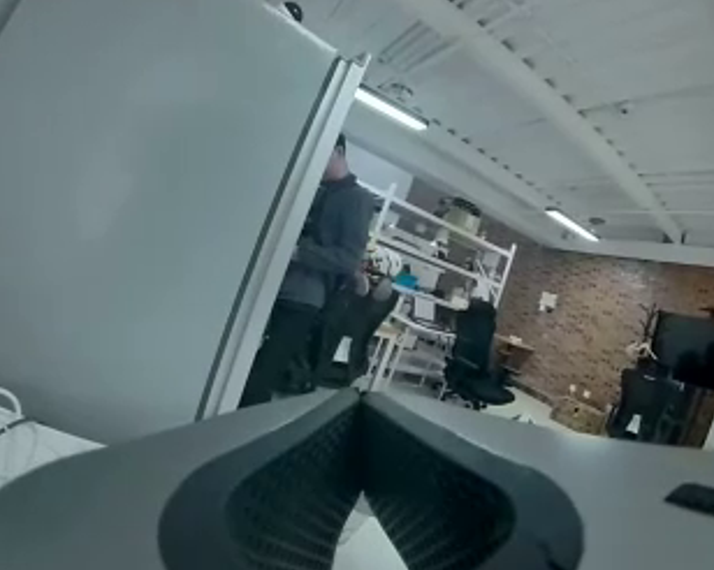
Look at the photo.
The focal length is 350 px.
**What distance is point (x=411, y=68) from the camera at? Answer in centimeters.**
around 267.6 cm

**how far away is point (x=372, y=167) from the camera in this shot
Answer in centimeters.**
around 424.5 cm

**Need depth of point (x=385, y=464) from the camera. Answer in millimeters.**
around 99 mm

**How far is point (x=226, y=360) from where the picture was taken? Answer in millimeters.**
around 589 mm

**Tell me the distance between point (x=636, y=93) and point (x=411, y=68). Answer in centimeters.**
around 188.5 cm

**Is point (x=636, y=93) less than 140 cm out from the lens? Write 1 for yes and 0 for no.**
0

